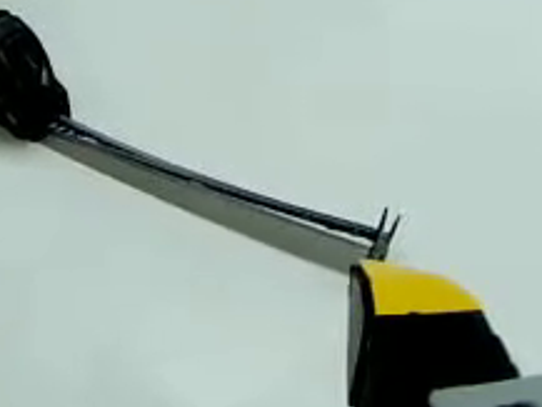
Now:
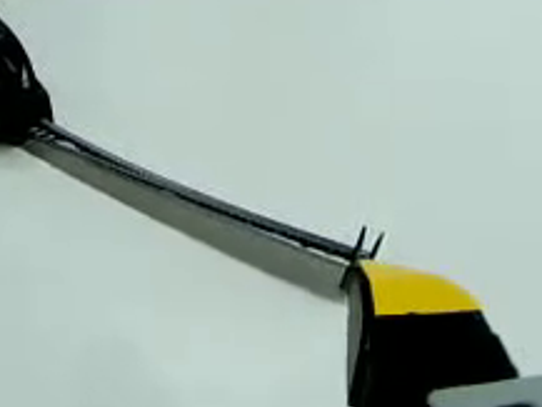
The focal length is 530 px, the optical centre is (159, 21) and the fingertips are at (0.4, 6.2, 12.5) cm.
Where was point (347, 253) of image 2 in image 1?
[370, 234]
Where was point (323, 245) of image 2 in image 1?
[348, 228]
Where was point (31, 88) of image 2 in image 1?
[50, 85]
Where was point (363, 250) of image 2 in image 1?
[383, 232]
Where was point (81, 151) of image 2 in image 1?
[102, 145]
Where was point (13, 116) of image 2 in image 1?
[32, 112]
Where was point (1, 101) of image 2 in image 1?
[20, 98]
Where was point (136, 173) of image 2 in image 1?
[160, 165]
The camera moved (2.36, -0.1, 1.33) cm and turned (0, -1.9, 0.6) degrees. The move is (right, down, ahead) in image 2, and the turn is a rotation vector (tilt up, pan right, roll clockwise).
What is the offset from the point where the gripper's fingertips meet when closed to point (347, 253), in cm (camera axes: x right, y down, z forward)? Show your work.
In image 1: (370, 234)
Lens distortion: too large to triangulate
Estimated depth ~ 18.5 cm
Right of the camera ~ 7.4 cm
Down from the camera ~ 9.1 cm
From the fingertips = (right, down, depth) - fingertips = (7.4, 9.1, 18.5) - (0.4, 6.2, 12.5) = (7.0, 2.9, 6.0) cm
Would closing now pinch that exact spot? no
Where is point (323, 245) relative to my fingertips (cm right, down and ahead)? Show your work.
In image 1: (348, 228)
Lens distortion: too large to triangulate
Estimated depth ~ 19.3 cm
Right of the camera ~ 6.6 cm
Down from the camera ~ 9.1 cm
From the fingertips = (right, down, depth) - fingertips = (6.6, 9.1, 19.3) - (0.4, 6.2, 12.5) = (6.2, 2.9, 6.8) cm
Would closing now pinch that exact spot? no
